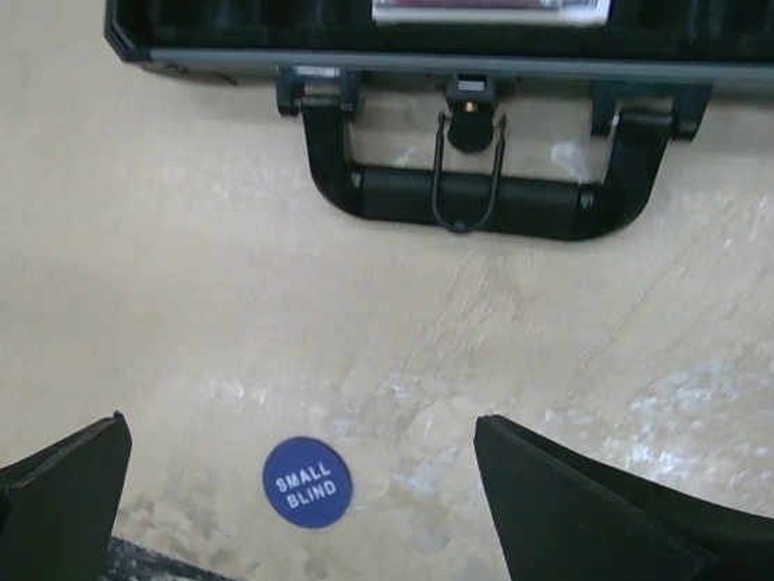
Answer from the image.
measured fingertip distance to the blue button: 17.6 cm
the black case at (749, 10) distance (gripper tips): 21.5 cm
